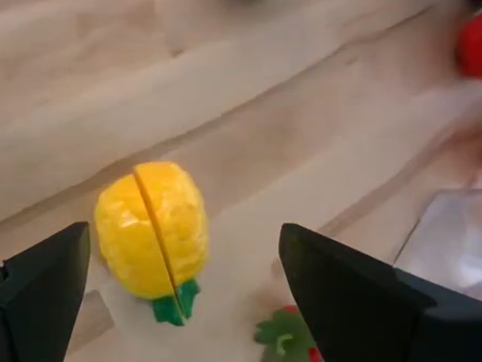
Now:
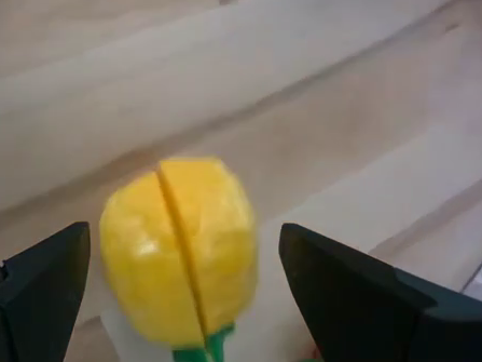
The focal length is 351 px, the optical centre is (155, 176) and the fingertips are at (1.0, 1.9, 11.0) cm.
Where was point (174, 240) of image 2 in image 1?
[146, 214]
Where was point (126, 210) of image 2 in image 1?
[112, 199]
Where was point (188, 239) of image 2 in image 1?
[154, 213]
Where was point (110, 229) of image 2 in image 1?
[102, 213]
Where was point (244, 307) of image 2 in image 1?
[199, 261]
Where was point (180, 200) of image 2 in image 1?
[149, 188]
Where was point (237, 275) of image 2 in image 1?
[191, 237]
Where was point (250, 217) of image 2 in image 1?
[198, 197]
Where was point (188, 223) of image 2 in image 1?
[154, 202]
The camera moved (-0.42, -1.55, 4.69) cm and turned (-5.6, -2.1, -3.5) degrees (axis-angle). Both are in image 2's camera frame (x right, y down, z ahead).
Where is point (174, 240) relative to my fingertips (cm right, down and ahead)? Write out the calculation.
Match in image 1: (146, 214)
Lens distortion: small
Without the rotation = (146, 214) rotated by (5.6, 2.1, 3.5) degrees = (158, 179)
Parallax in y = 179 − 240 = -61 px
Pixels from centre = 179 − 176 = 3 px
Depth = (focal length × move down − pixels from centre × move ahead) / parallax = (351 × (-1.55) − 3 × 4.69) / (-61) = (-544.05 − 14.07) / (-61) = -558.12 / (-61) = 9.1 cm
Right of the camera = (x − centre x) × depth / focal length = (174 − 155) × 9.1 / 351 = 0.5 cm
Down from the camera = (y − centre y) × depth / focal length = (240 − 176) × 9.1 / 351 = 1.7 cm
Offset = (right, down, depth) − fingertips = (0.5, 1.7, 9.1) − (1.0, 1.9, 11.0) = (-0.5, -0.2, -1.9) cm
Between the fingers? yes
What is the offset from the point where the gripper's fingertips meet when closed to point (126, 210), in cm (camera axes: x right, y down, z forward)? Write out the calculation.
Match in image 1: (112, 199)
Lens distortion: small
Without the rotation = (112, 199) rotated by (5.6, 2.1, 3.5) degrees = (125, 162)
Parallax in y = 162 − 210 = -48 px
Pixels from centre = 162 − 176 = -14 px
Depth = (focal length × move down − pixels from centre × move ahead) / parallax = (351 × (-1.55) − (-14) × 4.69) / (-48) = (-544.05 − (-65.66)) / (-48) = -478.39 / (-48) = 10.0 cm
Right of the camera = (x − centre x) × depth / focal length = (126 − 155) × 10.0 / 351 = -0.8 cm
Down from the camera = (y − centre y) × depth / focal length = (210 − 176) × 10.0 / 351 = 1.0 cm
Offset = (right, down, depth) − fingertips = (-0.8, 1.0, 10.0) − (1.0, 1.9, 11.0) = (-1.8, -0.9, -1.0) cm
Between the fingers? maybe
